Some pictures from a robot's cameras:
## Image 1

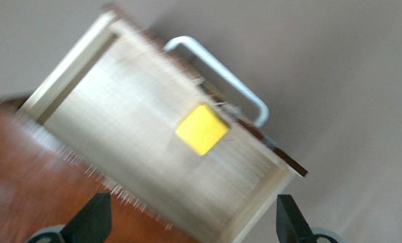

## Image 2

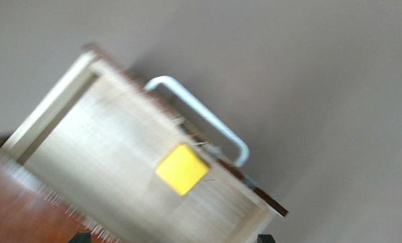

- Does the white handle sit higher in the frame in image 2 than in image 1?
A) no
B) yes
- A)
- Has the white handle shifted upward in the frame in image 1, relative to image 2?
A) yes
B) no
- A)
